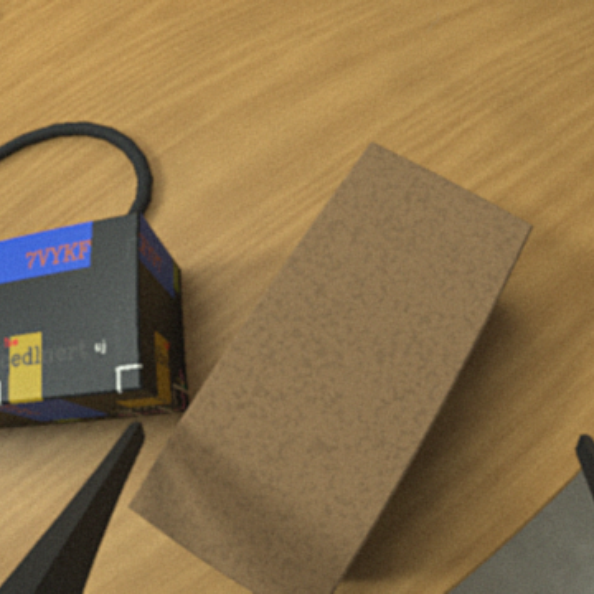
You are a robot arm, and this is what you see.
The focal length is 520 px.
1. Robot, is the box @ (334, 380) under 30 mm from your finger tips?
Yes.
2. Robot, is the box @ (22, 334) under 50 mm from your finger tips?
No.
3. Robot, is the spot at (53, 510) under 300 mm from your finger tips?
Yes.
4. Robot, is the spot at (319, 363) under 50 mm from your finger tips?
Yes.
